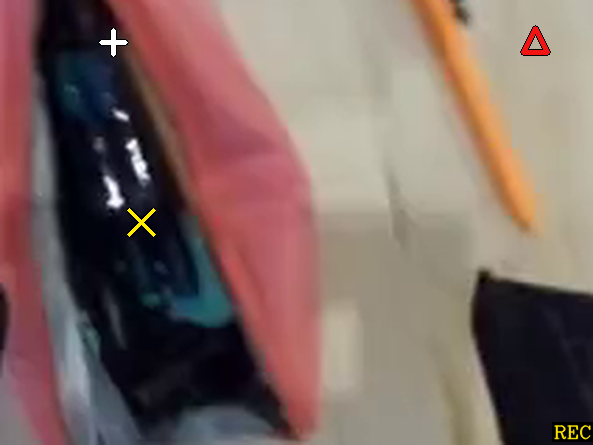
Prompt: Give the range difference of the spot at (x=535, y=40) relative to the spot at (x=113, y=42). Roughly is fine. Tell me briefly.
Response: By about 7 cm.

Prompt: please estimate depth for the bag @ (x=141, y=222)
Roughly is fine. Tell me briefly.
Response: 34 cm.

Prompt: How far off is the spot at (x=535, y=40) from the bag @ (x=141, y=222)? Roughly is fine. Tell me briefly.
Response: 17 cm

